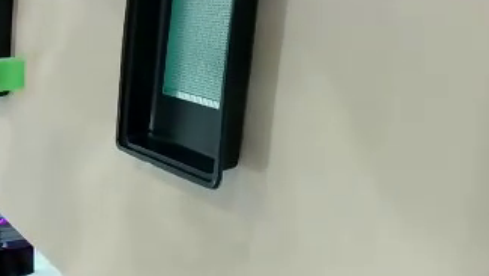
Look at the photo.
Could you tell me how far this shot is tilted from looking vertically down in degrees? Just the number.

47

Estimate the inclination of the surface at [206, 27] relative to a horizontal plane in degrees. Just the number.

1

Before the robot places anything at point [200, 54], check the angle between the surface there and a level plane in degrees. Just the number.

0

